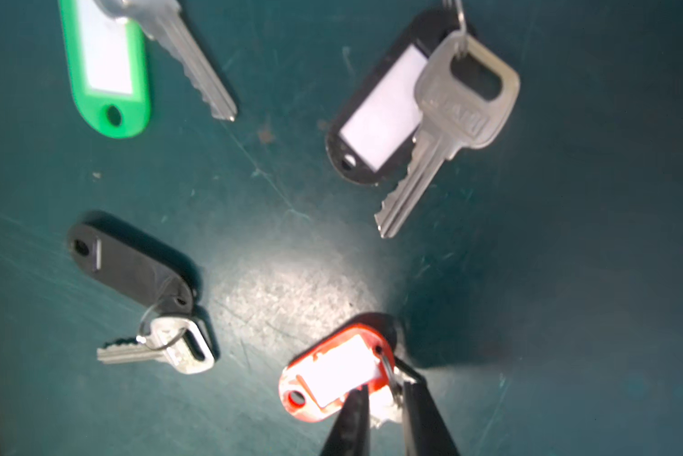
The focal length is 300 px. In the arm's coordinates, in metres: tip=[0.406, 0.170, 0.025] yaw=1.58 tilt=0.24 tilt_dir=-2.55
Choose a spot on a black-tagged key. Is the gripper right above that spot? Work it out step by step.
Black-tagged key: pixel (368, 141)
Going straight down, the gripper lands at: (399, 392)
Offset right in the picture ≈ -0.010 m
Offset up in the picture ≈ 0.076 m
Picture right, in the arm's axes = (cos(yaw), sin(yaw)) = (cos(1.58), sin(1.58)) = (-0.009, 1.000)
Picture up, in the arm's axes = (-sin(yaw), cos(yaw)) = (-1.000, -0.009)
Move = offset right × picture right + offset up × picture up = -0.010 × (-0.009, 1.000) + 0.076 × (-1.000, -0.009) = (-0.076, -0.011) m
New position = tip + move = (0.406, 0.170) + (-0.076, -0.011) = (0.330, 0.159) m
Length of the move = √((-0.076)² + (-0.011)²) = 0.077 m
Lined up (within 0.02 m)? 0.077 ≥ 0.02, so no
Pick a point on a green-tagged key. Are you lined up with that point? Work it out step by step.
Green-tagged key: pixel (102, 41)
Going straight down, the gripper lands at: (399, 392)
Offset right in the picture ≈ -0.087 m
Offset up in the picture ≈ 0.102 m
Picture right, in the arm's axes = (cos(yaw), sin(yaw)) = (cos(1.58), sin(1.58)) = (-0.009, 1.000)
Picture up, in the arm's axes = (-sin(yaw), cos(yaw)) = (-1.000, -0.009)
Move = offset right × picture right + offset up × picture up = -0.087 × (-0.009, 1.000) + 0.102 × (-1.000, -0.009) = (-0.101, -0.088) m
New position = tip + move = (0.406, 0.170) + (-0.101, -0.088) = (0.305, 0.082) m
Length of the move = √((-0.101)² + (-0.088)²) = 0.134 m
Lined up (within 0.02 m)? 0.134 ≥ 0.02, so no
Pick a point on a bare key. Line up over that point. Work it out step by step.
Bare key: pixel (462, 120)
Going straight down, the gripper lands at: (399, 392)
Offset right in the picture ≈ 0.015 m
Offset up in the picture ≈ 0.081 m
Picture right, in the arm's axes = (cos(yaw), sin(yaw)) = (cos(1.58), sin(1.58)) = (-0.009, 1.000)
Picture up, in the arm's axes = (-sin(yaw), cos(yaw)) = (-1.000, -0.009)
Move = offset right × picture right + offset up × picture up = 0.015 × (-0.009, 1.000) + 0.081 × (-1.000, -0.009) = (-0.081, 0.014) m
New position = tip + move = (0.406, 0.170) + (-0.081, 0.014) = (0.325, 0.184) m
Length of the move = √((-0.081)² + 0.014²) = 0.082 m
Lined up already (within 0.02 m)? 0.082 ≥ 0.02, so no
